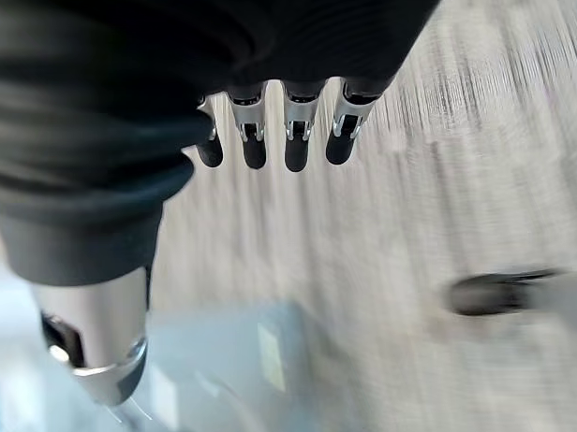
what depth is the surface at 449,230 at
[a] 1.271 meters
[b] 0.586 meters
b
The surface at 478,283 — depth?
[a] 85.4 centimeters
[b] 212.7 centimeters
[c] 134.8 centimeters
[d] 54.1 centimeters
d
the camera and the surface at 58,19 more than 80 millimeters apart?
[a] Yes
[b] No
b
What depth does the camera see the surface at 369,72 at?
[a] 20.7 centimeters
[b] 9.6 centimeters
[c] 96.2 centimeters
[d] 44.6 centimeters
b
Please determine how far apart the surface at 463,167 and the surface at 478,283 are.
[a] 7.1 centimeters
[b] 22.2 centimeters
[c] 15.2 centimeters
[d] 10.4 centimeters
b
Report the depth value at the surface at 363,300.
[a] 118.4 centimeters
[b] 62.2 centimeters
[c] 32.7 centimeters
b
